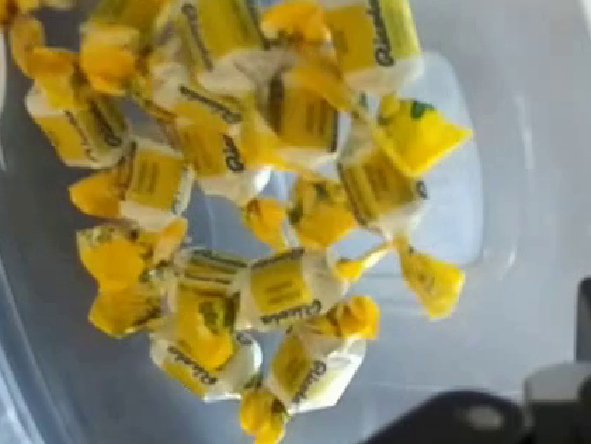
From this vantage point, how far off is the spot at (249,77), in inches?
~7.8 in
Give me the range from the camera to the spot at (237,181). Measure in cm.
~20.6 cm
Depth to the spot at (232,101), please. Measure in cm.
~20.1 cm
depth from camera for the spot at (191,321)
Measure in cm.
~22.0 cm
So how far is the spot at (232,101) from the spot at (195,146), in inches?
~0.5 in
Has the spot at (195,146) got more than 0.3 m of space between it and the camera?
No
